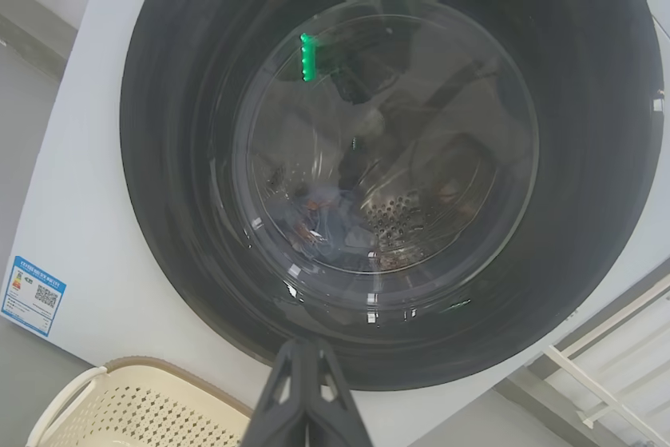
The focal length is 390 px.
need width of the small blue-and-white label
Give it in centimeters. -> 7.1 cm.
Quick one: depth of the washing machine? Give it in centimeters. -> 39.0 cm.
